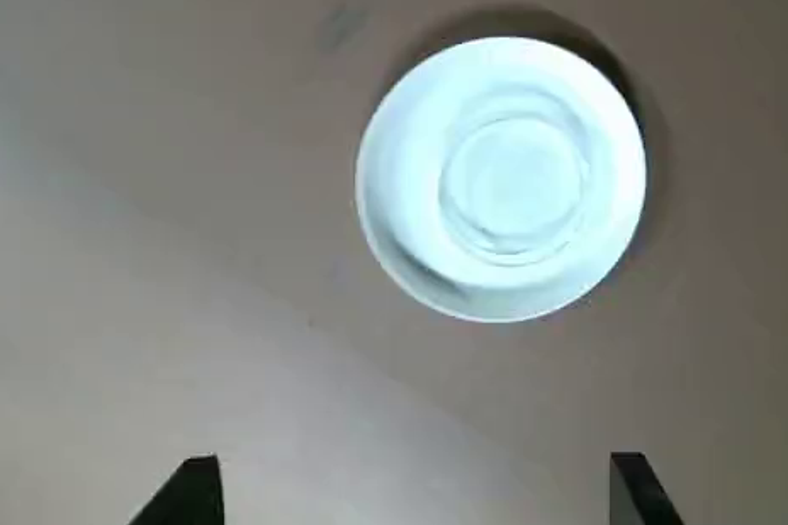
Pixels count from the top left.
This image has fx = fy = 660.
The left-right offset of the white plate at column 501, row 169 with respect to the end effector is 36 millimeters right.
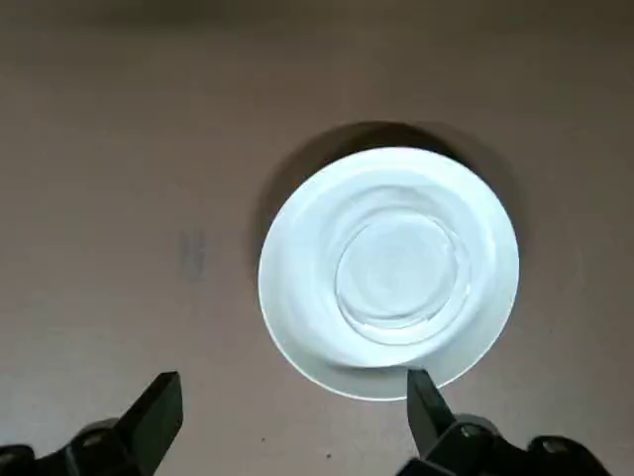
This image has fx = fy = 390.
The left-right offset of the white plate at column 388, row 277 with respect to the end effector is 60 millimeters right.
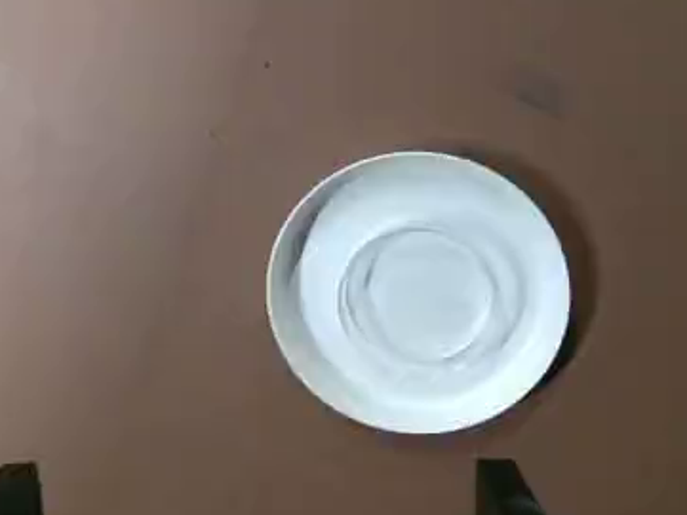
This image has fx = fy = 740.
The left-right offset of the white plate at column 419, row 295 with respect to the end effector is 79 millimeters right.
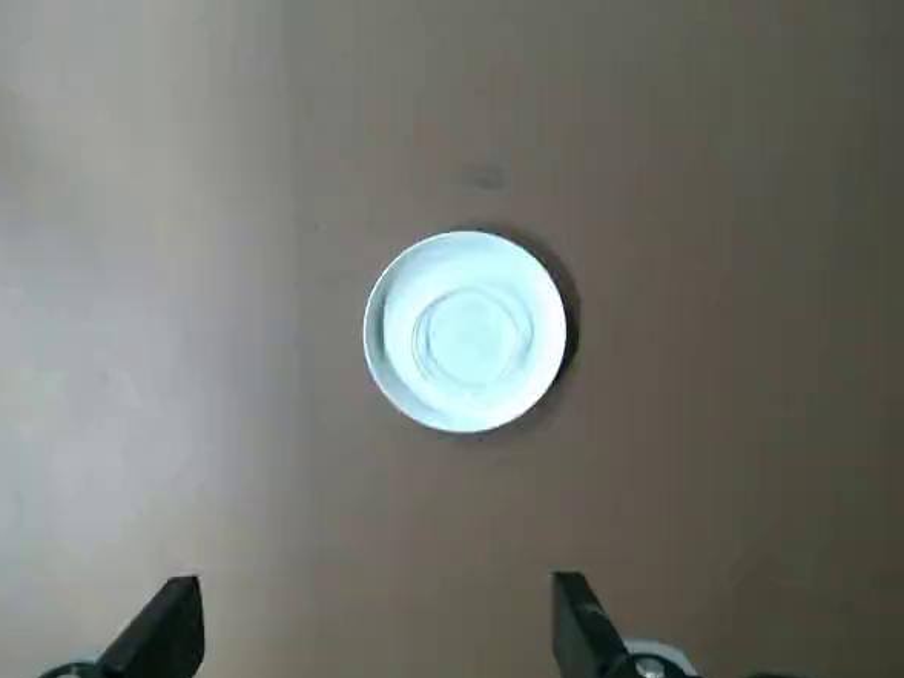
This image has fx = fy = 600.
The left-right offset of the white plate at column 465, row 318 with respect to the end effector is 54 millimeters right.
